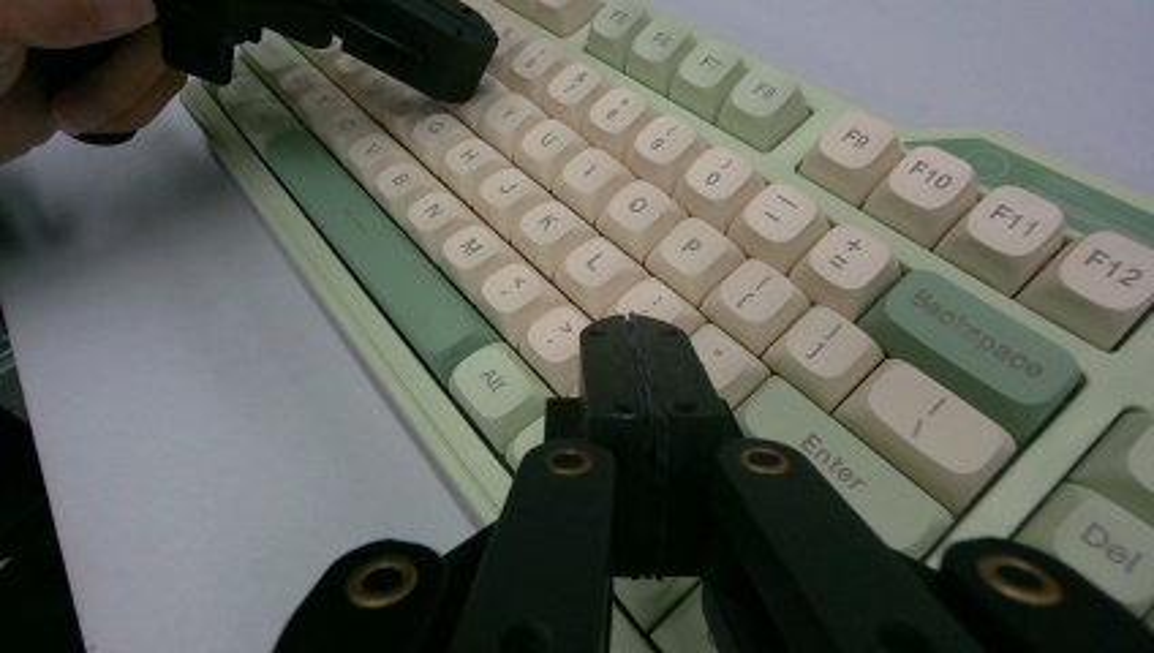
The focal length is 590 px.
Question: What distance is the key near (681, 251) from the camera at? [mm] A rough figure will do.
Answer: It's about 141 millimeters away.

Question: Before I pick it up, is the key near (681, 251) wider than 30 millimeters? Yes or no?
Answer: No

